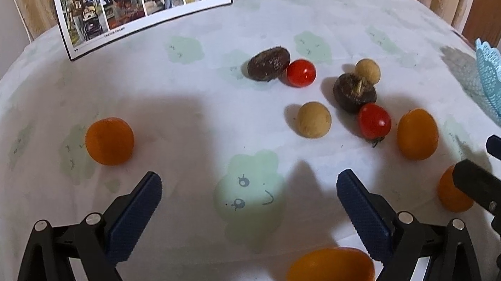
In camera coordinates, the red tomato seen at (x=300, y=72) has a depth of 7.1 inches.
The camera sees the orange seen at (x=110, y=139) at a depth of 5.0 inches.
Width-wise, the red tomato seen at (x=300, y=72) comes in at 1.0 inches.
